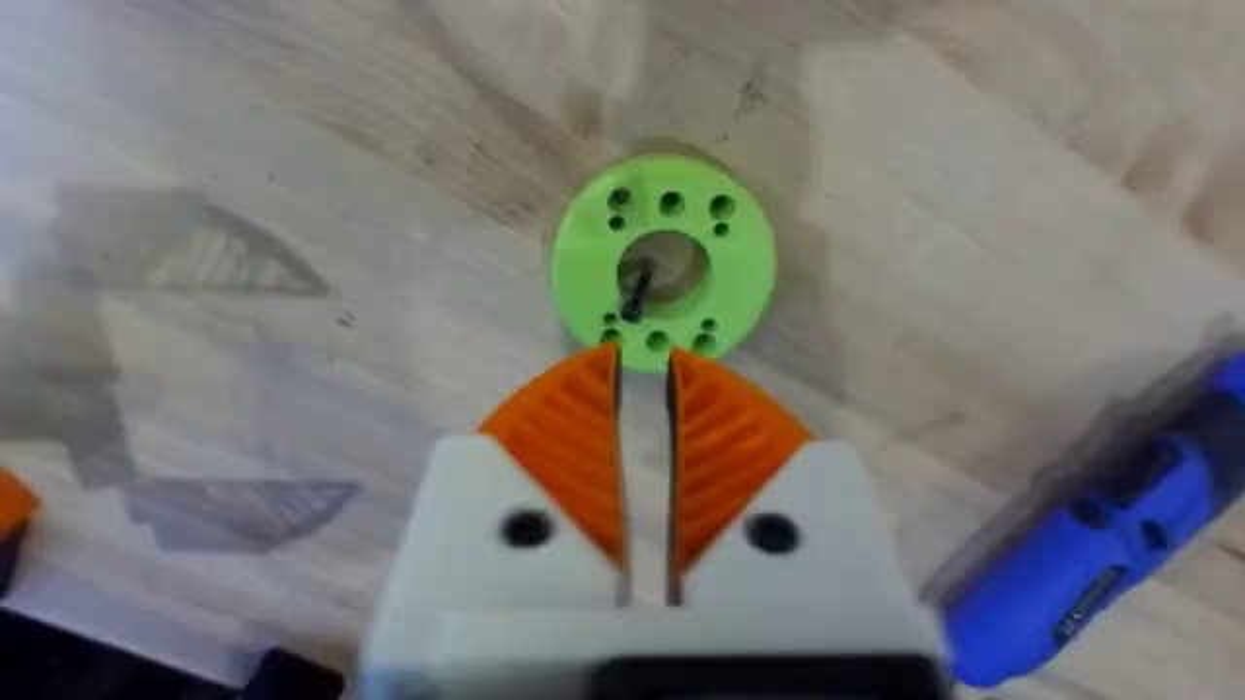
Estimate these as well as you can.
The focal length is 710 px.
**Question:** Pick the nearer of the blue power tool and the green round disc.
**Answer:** The green round disc

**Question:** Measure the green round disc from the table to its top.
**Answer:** Approx. 2.0 centimetres

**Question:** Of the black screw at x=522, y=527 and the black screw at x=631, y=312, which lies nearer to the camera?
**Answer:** The black screw at x=522, y=527

